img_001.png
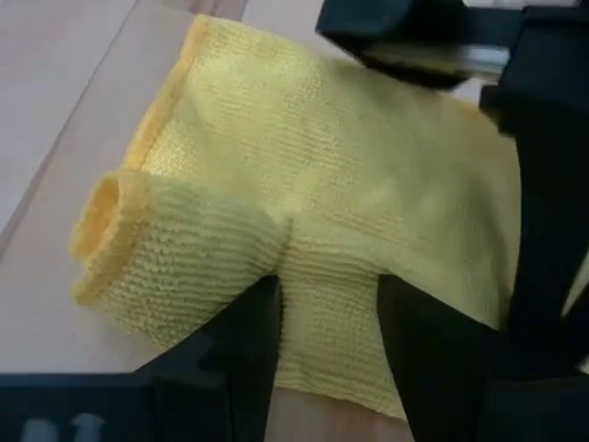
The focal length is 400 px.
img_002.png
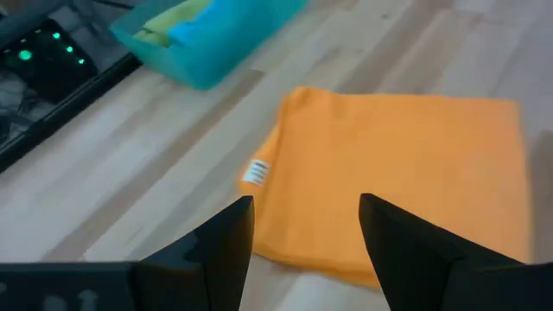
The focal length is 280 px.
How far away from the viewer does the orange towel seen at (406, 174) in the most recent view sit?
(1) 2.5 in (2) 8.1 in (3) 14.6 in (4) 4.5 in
(2)

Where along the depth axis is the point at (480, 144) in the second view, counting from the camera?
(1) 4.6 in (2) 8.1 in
(2)

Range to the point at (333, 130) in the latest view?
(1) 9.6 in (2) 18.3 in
(1)

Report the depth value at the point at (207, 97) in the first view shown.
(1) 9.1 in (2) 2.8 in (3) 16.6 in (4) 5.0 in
(4)

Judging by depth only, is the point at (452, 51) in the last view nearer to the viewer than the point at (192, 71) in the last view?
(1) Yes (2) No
(1)

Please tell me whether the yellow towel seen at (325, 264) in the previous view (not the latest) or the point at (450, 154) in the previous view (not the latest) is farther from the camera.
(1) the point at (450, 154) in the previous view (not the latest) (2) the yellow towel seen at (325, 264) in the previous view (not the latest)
(1)

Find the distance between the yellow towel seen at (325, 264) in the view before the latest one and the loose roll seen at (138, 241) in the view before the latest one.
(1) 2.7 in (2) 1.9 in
(2)

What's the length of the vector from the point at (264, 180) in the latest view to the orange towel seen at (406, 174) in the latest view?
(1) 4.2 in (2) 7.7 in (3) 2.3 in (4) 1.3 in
(1)

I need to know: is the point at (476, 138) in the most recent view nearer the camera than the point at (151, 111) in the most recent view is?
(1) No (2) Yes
(2)

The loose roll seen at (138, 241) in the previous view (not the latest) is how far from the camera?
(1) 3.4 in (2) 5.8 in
(1)

